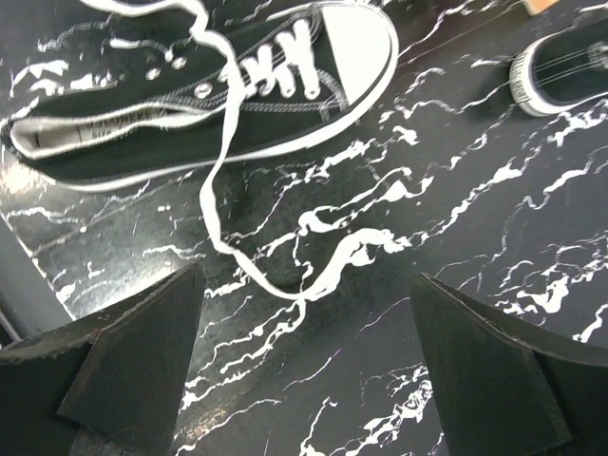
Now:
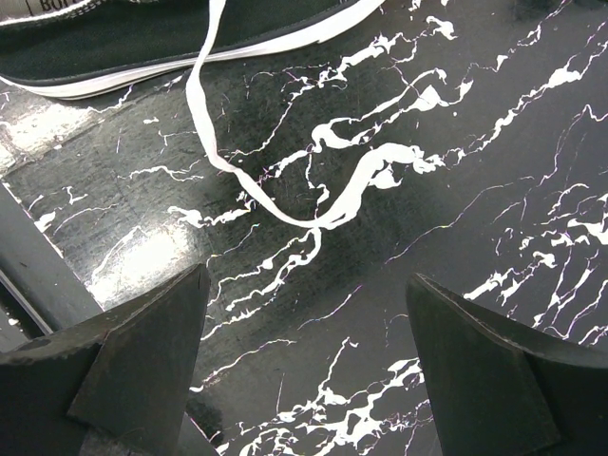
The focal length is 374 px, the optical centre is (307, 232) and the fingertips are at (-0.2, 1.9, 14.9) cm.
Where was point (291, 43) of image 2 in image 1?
[284, 149]
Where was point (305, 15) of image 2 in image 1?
[296, 130]
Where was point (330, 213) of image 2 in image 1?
[314, 286]
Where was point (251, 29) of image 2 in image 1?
[253, 141]
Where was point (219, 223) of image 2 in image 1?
[218, 295]
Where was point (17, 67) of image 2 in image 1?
[64, 173]
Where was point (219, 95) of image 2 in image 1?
[223, 187]
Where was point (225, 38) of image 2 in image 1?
[233, 147]
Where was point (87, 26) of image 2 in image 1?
[122, 143]
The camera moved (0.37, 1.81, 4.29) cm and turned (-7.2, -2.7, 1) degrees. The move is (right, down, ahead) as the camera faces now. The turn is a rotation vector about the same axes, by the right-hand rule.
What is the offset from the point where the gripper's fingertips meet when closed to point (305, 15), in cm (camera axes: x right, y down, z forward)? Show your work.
Same point in image 1: (296, 130)
Lens distortion: small
Corrected for the turn = (296, 130) rotated by (7.2, 2.7, -1) degrees = (311, 78)
Shift in y = 78 - 15 = 63 px
Pixels from centre = 78 - 232 = -154 px
Depth = (focal length × move down - pixels from centre × move ahead) / shift = (374 × 1.81 - (-154) × 4.29) / 63 = (676.94 - (-660.66)) / 63 = 1337.6 / 63 = 21.2 cm
Right of the camera = (x - centre x) × depth / focal length = (305 - 307) × 21.2 / 374 = -0.1 cm
Down from the camera = (y - centre y) × depth / focal length = (15 - 232) × 21.2 / 374 = -12.3 cm
Offset = (right, down, depth) - fingertips = (-0.1, -12.3, 21.2) - (-0.2, 1.9, 14.9) = (0.1, -14.2, 6.3) cm
Between the fingers? no
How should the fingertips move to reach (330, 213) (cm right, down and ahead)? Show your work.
Same point in image 1: (314, 286)
Lens distortion: small
Corrected for the turn = (314, 286) rotated by (7.2, 2.7, -1) degrees = (332, 238)
Shift in y = 238 - 213 = 25 px
Pixels from centre = 238 - 232 = 6 px
Depth = (focal length × move down - pixels from centre × move ahead) / shift = (374 × 1.81 - 6 × 4.29) / 25 = (676.94 - 25.74) / 25 = 651.2 / 25 = 26.0 cm
Right of the camera = (x - centre x) × depth / focal length = (330 - 307) × 26.0 / 374 = 1.6 cm
Down from the camera = (y - centre y) × depth / focal length = (213 - 232) × 26.0 / 374 = -1.3 cm
Offset = (right, down, depth) - fingertips = (1.6, -1.3, 26.0) - (-0.2, 1.9, 14.9) = (1.8, -3.2, 11.1) cm
Between the fingers? no
